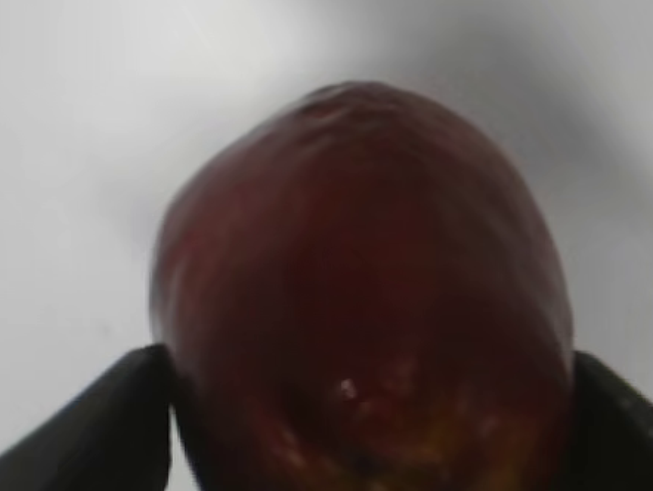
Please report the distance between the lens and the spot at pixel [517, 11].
Approx. 0.193 metres.
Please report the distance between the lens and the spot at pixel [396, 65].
Approx. 0.197 metres.
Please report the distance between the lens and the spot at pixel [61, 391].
Approx. 0.225 metres.
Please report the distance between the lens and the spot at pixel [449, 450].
Approx. 0.083 metres.
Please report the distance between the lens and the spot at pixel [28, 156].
Approx. 0.205 metres.
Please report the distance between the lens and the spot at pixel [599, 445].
Approx. 0.100 metres.
